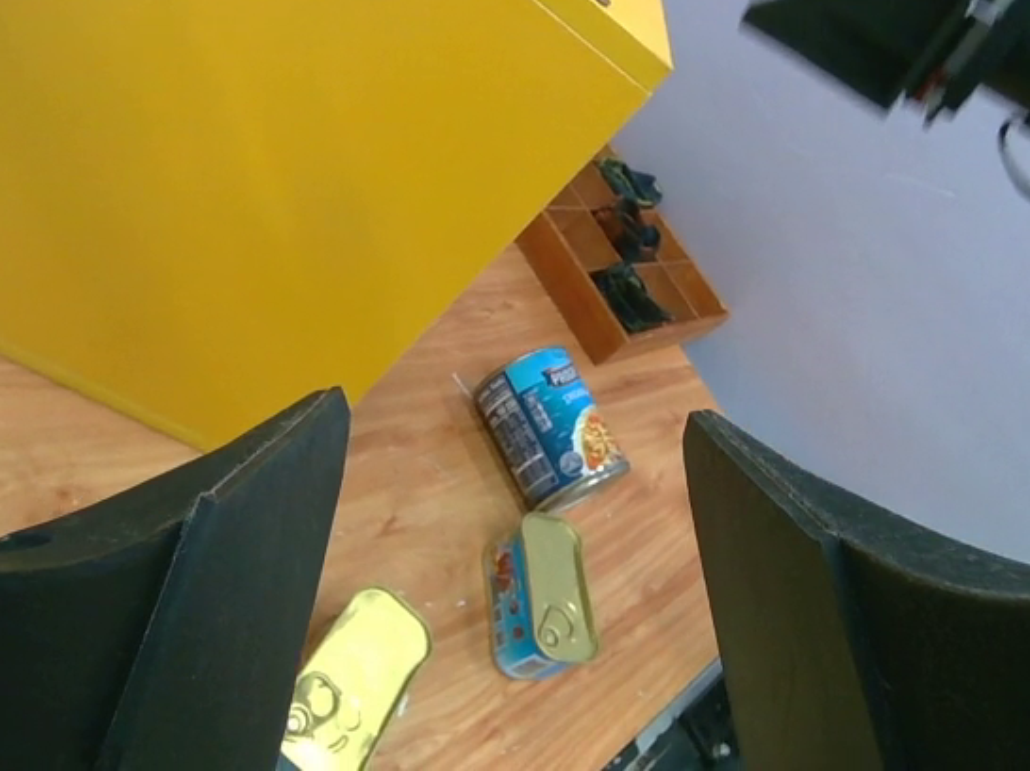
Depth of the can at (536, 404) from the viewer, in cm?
56.0 centimetres

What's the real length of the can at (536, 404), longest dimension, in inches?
4.6 inches

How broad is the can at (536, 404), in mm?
82 millimetres

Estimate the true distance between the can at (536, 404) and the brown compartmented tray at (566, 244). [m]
0.266 metres

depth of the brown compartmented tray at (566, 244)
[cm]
77.9 centimetres

